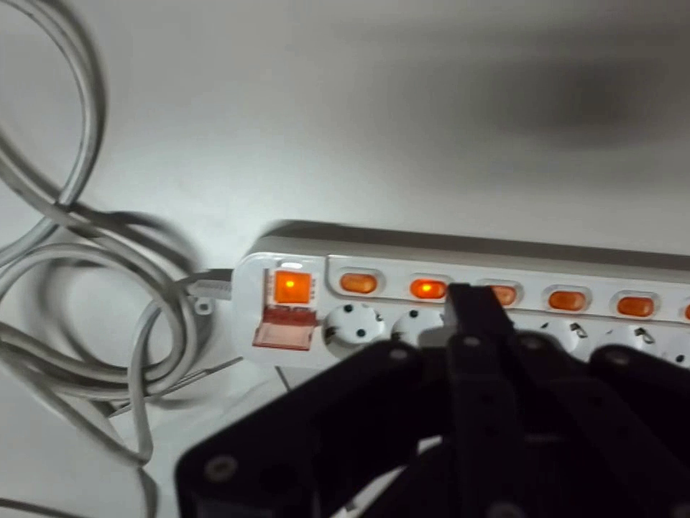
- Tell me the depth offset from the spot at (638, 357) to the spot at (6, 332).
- By about 0.247 m.
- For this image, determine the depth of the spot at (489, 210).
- About 0.335 m from the camera.
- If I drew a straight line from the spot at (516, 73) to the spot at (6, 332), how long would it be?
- About 0.365 m, straight-line.
